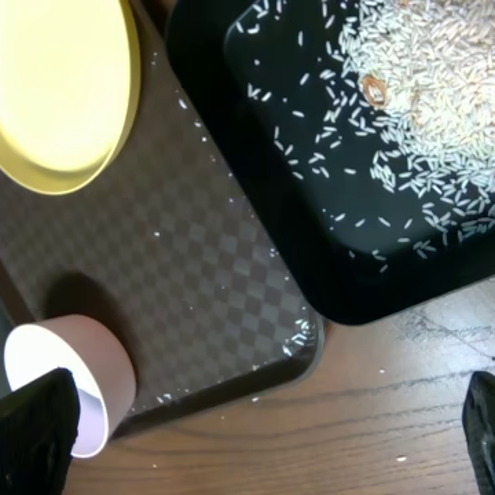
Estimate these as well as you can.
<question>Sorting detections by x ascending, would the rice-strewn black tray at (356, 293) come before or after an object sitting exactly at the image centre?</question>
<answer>after</answer>
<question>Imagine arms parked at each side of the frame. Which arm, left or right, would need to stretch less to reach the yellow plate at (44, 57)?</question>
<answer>left</answer>
